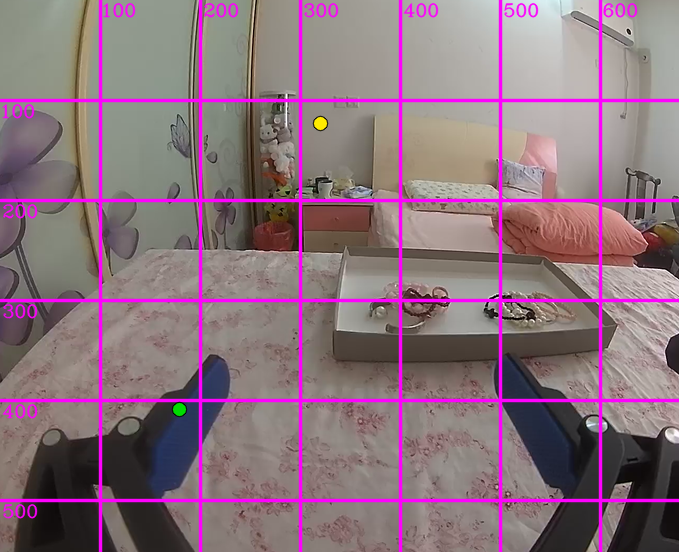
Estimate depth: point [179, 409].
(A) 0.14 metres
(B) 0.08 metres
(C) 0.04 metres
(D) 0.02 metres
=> B
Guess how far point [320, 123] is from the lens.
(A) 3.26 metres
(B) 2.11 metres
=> B
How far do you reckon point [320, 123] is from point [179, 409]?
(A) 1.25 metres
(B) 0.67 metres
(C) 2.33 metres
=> C
